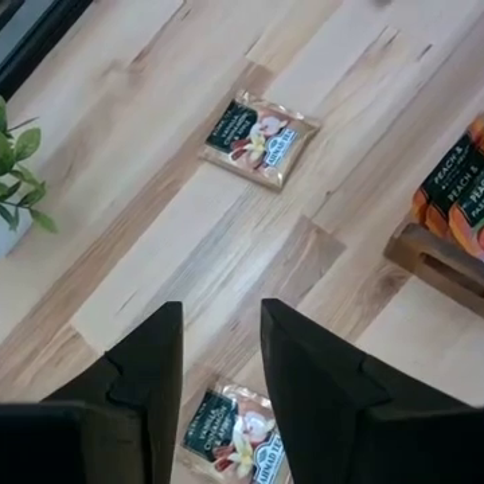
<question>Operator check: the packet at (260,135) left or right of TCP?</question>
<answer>Right.</answer>
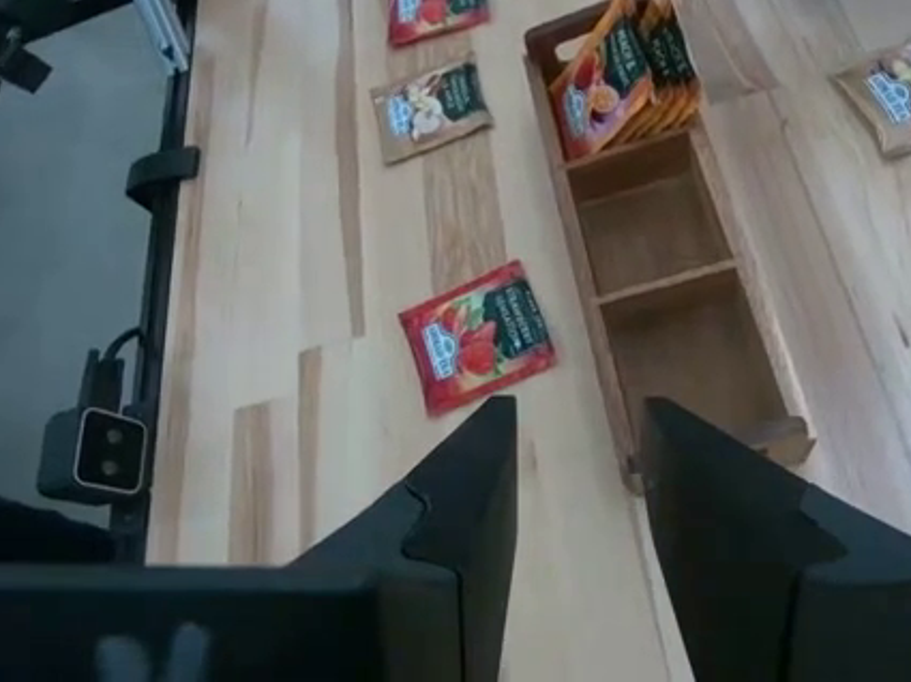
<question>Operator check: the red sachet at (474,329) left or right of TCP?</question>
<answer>Left.</answer>
